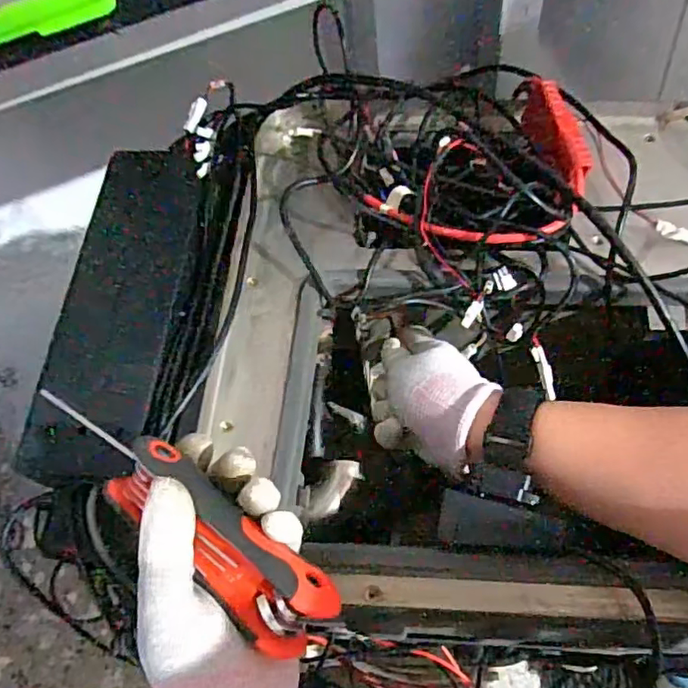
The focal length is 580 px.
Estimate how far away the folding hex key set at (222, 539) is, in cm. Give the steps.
Edge pixels: (41, 390), (305, 654)
Physical span ≈ 17.9 cm
Span in the image = √((305 - 41)² + (654 - 390)²) = 373 px
Depth = focal length · physical span / span in the image = 580 · 17.9 / 373 = 27.8 cm
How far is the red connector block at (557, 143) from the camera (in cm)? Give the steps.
Edge pixels: (526, 82), (587, 178)
Physical span ≈ 7.9 cm
Span in the image = √((587 - 526)² + (178 - 82)²) = 114 px
Depth = focal length · physical span / span in the image = 580 · 7.9 / 114 = 40.2 cm
